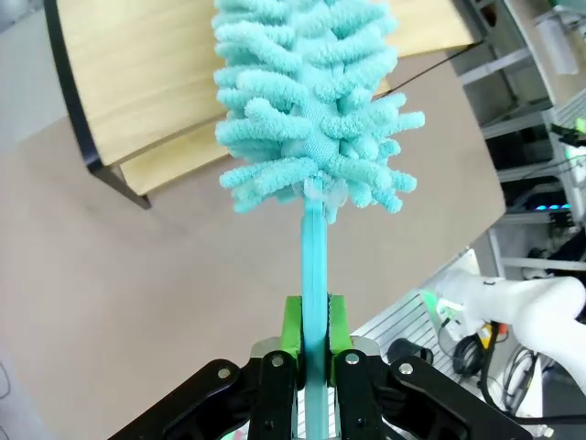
**Question:** Compute the depth of the spot at pixel <247, 381> in camera coordinates. A rough figure will do.
**Answer:** It's about 99 mm away.

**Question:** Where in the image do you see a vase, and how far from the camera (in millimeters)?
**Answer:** I'd need a view that shows the vase, and this one doesn't.

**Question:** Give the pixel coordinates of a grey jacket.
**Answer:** No grey jacket in view, so I can't say.

**Question:** Tell me the distance from the viewpoint to the duster near <311, 102>. A rough figure will do.
**Answer:** The duster near <311, 102> sits about 109 mm away.

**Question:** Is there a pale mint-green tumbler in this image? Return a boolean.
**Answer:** false

